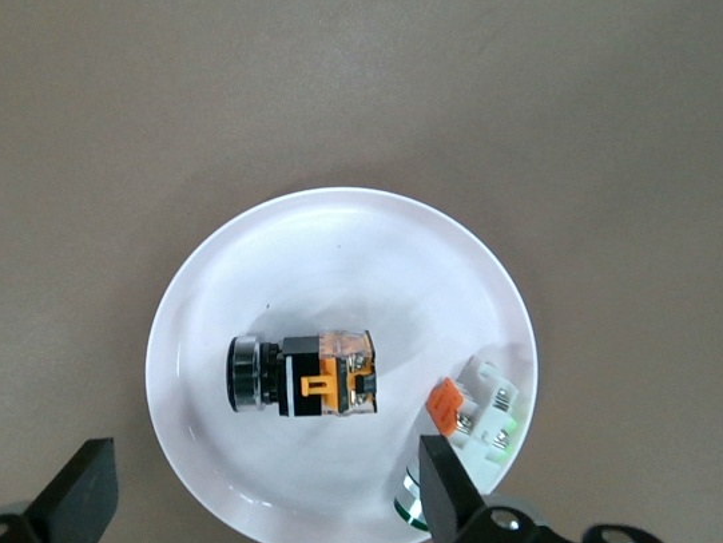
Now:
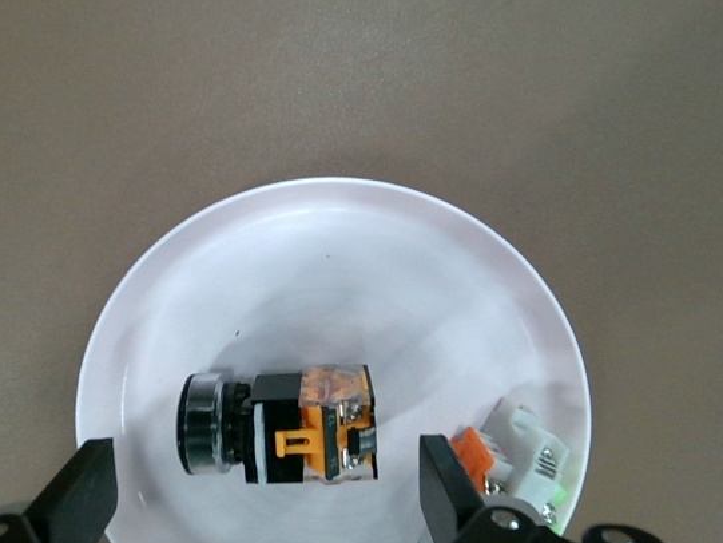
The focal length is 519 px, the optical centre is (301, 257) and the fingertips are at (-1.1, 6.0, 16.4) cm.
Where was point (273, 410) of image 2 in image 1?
[299, 361]
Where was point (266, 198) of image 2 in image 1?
[290, 203]
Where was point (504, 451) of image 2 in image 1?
[472, 394]
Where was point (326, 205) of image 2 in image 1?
[337, 207]
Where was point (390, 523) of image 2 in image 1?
[386, 453]
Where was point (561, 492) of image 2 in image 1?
[513, 423]
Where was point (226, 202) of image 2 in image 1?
[262, 206]
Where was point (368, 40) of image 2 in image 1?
[369, 78]
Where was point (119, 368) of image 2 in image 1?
[176, 334]
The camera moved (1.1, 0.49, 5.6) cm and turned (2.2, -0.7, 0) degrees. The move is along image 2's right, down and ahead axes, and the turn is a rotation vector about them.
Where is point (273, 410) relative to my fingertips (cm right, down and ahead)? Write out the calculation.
Match in image 1: (299, 361)
Lens distortion: small
Without the rotation = (299, 361) rotated by (-2.2, 0.7, 0) degrees = (305, 382)
Disparity in x = 305 - 273 = 32 px
Pixels from centre = 305 - 301 = 4 px
Depth = (focal length × move right - pixels from centre × move ahead) / disparity = (519 × 1.1 - 4 × 5.6) / 32 = (570.9 - 22.4) / 32 = 548.5 / 32 = 17.1 cm
Right of the camera = (x - centre x) × depth / focal length = (273 - 301) × 17.1 / 519 = -0.9 cm
Down from the camera = (y - centre y) × depth / focal length = (410 - 257) × 17.1 / 519 = 5.0 cm
From the fingertips = (right, down, depth) - fingertips = (-0.9, 5.0, 17.1) - (-1.1, 6.0, 16.4) = (0.2, -1.0, 0.7) cm
Would closing now pinch that exact spot? maybe
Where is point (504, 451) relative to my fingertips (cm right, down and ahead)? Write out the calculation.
Match in image 1: (472, 394)
Lens distortion: small
Without the rotation = (472, 394) rotated by (-2.2, 0.7, 0) degrees = (481, 416)
Disparity in y = 416 - 451 = -35 px
Pixels from centre = 416 - 257 = 159 px
Depth = (focal length × move down - pixels from centre × move ahead) / disparity = (519 × 0.49 - 159 × 5.6) / (-35) = (254.31 - 890.4) / (-35) = -636.09 / (-35) = 18.2 cm
Right of the camera = (x - centre x) × depth / focal length = (504 - 301) × 18.2 / 519 = 7.1 cm
Down from the camera = (y - centre y) × depth / focal length = (451 - 257) × 18.2 / 519 = 6.8 cm
From the fingertips = (right, down, depth) - fingertips = (7.1, 6.8, 18.2) - (-1.1, 6.0, 16.4) = (8.2, 0.8, 1.8) cm
Would closing now pinch that exact spot? no
